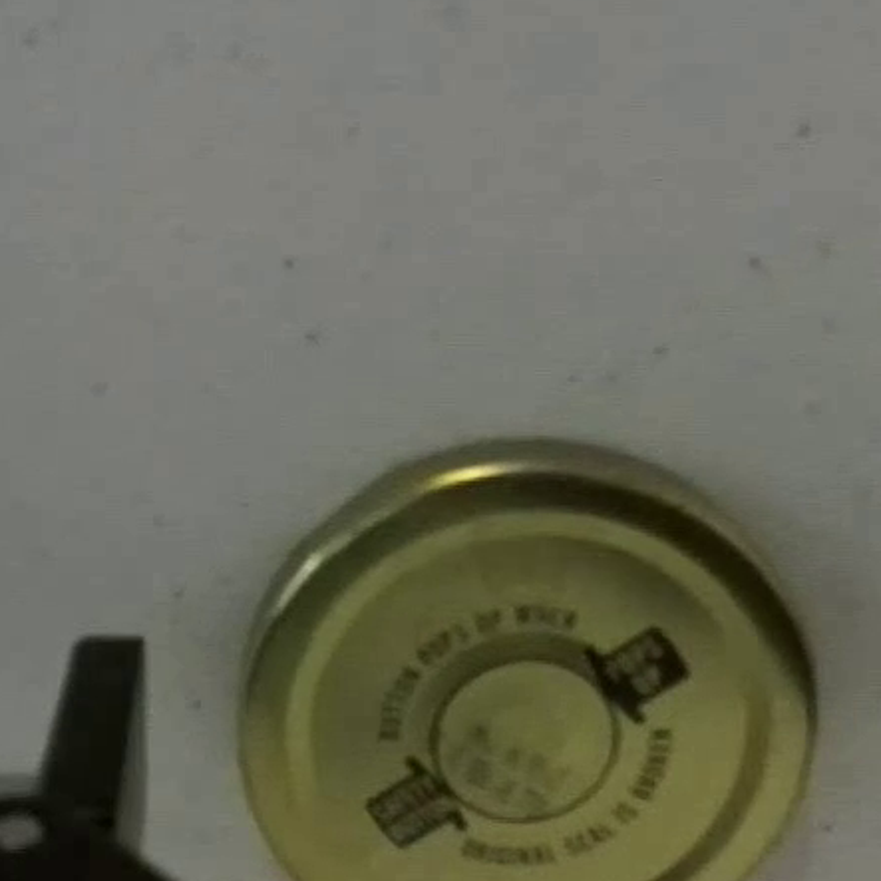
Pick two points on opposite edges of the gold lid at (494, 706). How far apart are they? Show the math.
Real span ≈ 6.2 cm
Edges: (243, 706), (812, 706)
Span in the image = 812 − 243 = 569 px
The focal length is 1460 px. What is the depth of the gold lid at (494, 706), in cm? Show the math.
Distance = focal length × real span / span in the image = 1460 × 6.2 / 569 = 15.9 cm
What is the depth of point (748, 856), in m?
0.165
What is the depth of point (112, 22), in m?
0.144
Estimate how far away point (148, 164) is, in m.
0.149
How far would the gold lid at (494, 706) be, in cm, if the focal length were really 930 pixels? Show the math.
Distance = focal length × real span / span in the image = 930 × 6.2 / 569 = 10.1 cm
